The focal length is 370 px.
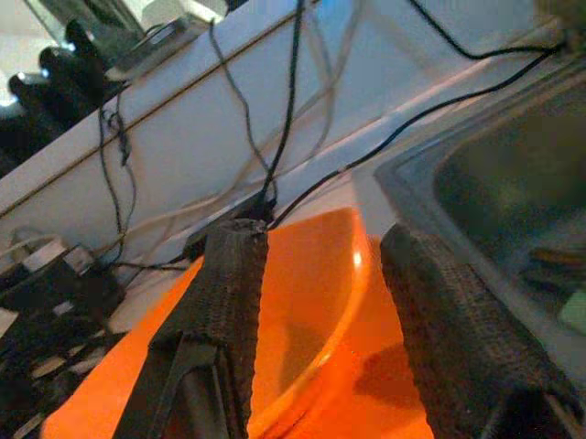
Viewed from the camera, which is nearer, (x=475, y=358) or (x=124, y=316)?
(x=475, y=358)

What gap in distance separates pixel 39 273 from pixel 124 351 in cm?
31.5

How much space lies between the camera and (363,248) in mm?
194

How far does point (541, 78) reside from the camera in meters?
0.412

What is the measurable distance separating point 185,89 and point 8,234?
38.2 centimetres

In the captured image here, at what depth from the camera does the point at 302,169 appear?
0.508m

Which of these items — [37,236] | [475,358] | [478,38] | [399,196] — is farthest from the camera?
[37,236]

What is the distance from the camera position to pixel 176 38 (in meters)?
0.404

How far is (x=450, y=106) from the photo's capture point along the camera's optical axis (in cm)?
45.9

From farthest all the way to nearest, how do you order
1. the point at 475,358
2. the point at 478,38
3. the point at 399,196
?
the point at 478,38, the point at 399,196, the point at 475,358

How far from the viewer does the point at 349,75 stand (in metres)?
0.457

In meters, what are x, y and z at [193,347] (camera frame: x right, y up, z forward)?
(-0.017, -0.020, 0.061)

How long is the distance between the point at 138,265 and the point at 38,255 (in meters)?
0.130

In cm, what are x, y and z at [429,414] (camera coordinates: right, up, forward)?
(2.7, -3.8, 7.3)

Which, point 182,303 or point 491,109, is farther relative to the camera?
point 491,109

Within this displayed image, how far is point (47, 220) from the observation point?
0.558 meters

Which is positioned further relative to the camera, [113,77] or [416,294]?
[113,77]

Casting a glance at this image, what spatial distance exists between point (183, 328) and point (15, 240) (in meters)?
0.669

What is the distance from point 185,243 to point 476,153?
1.261 ft

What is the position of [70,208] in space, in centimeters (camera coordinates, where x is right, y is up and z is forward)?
(-33.8, 2.6, 54.5)

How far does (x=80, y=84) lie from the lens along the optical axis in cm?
52.1

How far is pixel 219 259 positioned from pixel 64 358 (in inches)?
19.65

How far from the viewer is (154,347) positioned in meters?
0.063
